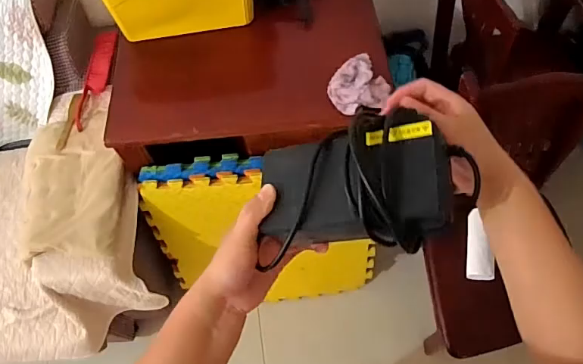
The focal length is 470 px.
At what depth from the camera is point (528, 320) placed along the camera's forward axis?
397 millimetres

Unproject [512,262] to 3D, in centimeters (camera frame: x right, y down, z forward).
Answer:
(21.2, 8.0, 40.8)

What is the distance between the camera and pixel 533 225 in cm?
39.0

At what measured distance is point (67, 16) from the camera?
1.114 m

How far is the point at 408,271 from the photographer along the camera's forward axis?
5.121 ft

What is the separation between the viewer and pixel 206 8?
990mm

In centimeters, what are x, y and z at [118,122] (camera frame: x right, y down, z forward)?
(-38.8, -12.9, 98.4)

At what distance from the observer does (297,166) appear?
0.401 m

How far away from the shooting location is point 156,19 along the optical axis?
1.001 m

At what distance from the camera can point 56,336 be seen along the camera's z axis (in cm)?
109.3

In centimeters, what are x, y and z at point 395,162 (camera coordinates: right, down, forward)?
(8.5, -1.6, 37.4)

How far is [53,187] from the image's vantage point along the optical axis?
43.19 inches
